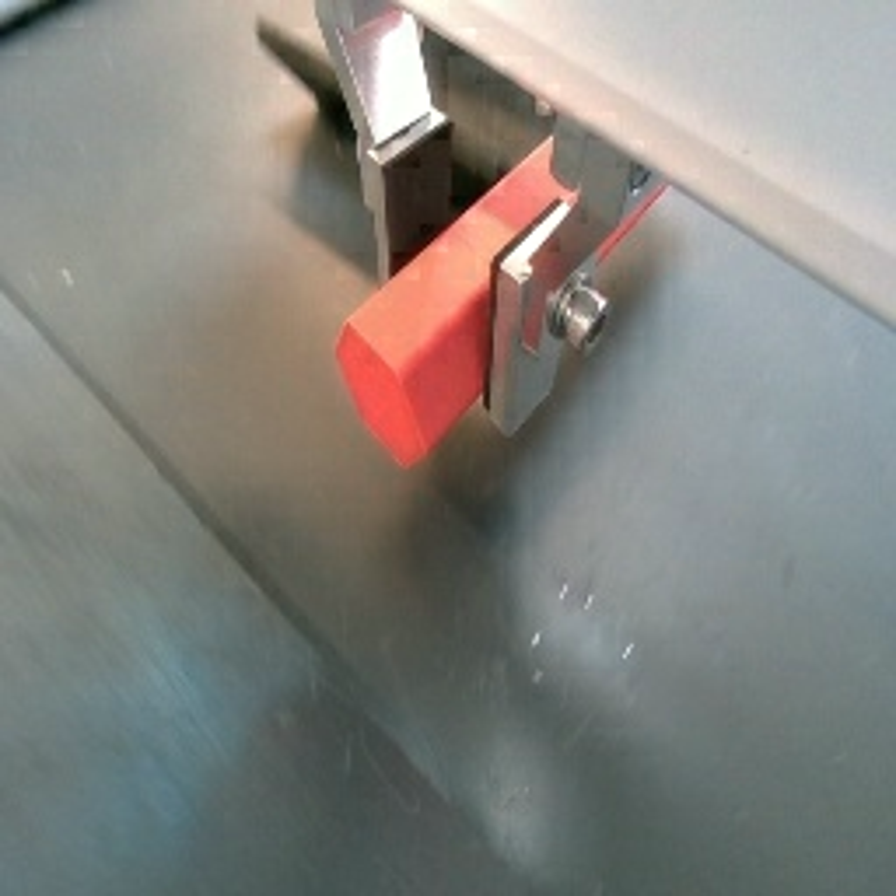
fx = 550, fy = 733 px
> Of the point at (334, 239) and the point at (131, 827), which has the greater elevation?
the point at (131, 827)
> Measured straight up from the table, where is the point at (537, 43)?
4.1 inches
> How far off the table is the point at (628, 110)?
4.0 inches
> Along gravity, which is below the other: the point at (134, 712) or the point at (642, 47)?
the point at (134, 712)
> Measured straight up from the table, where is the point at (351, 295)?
0.0 inches
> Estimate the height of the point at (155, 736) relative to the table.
1.5 inches
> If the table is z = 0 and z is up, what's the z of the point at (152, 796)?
1.7 inches
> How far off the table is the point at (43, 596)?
1.6 inches
